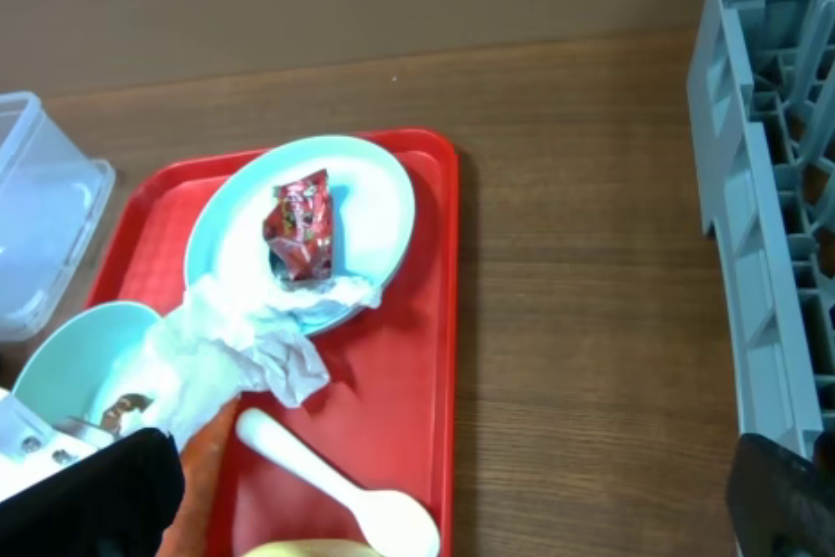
<question>Could you tell me the side and height adjustment to line the gripper up with the white spoon seen at <395, 523>?</question>
<answer>left 3.0cm, down 19.9cm</answer>
<question>What is the distance that the fingertips are from the light blue bowl seen at <97, 340>?</question>
<answer>about 41.5cm</answer>
<question>sideways move needed to align with the pale blue plate seen at <372, 191>?</question>
<answer>left 6.2cm</answer>
<question>Along the approach axis only, how far from the fingertips to the white spoon seen at <395, 523>?</question>
<answer>about 15.4cm</answer>
<question>Along the line the hand is pointing, how far ahead of the fingertips does the pale blue plate seen at <372, 191> lie?</question>
<answer>about 36.0cm</answer>
